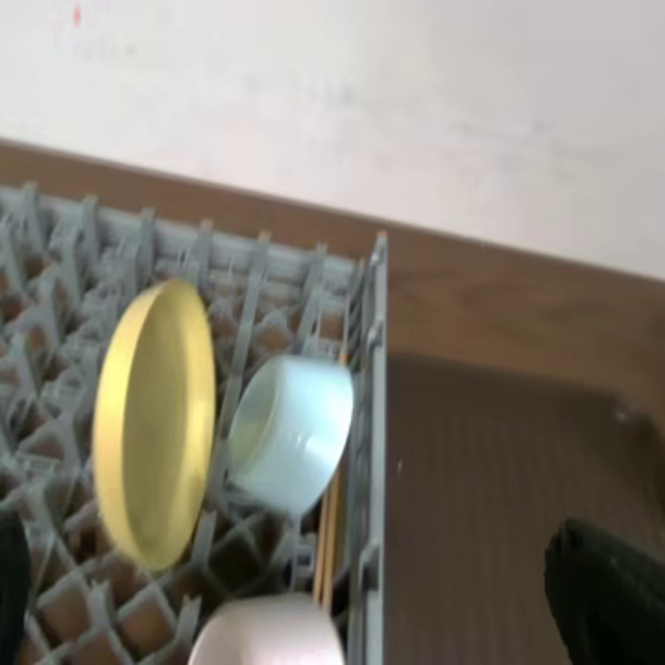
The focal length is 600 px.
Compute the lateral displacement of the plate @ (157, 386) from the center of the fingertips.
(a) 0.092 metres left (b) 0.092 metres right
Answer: a
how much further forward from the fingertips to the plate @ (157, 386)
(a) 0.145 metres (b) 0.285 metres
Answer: b
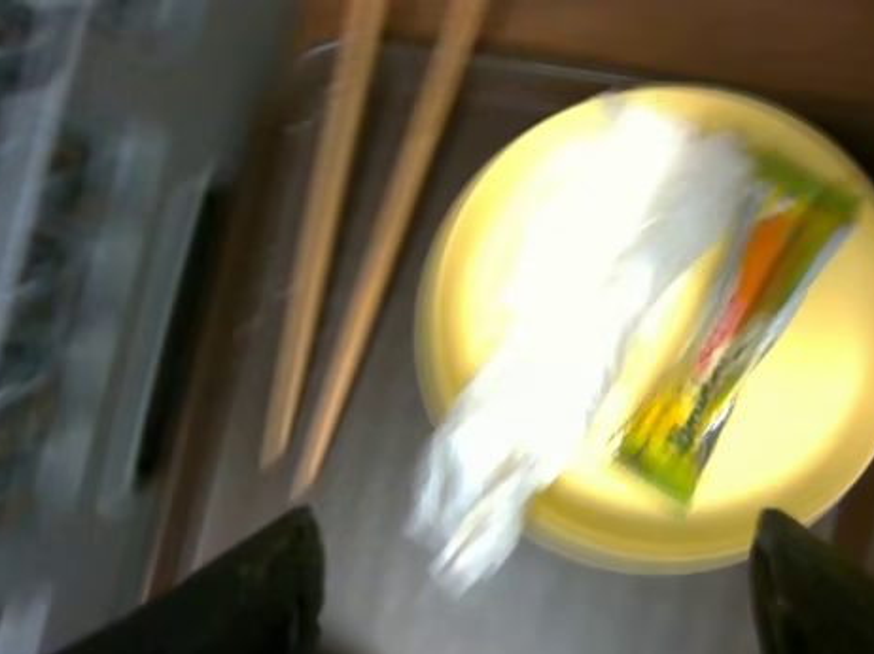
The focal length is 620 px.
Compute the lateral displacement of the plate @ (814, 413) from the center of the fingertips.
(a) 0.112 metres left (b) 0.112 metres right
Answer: b
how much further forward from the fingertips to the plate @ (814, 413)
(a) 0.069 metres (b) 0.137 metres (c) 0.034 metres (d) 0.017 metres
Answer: b
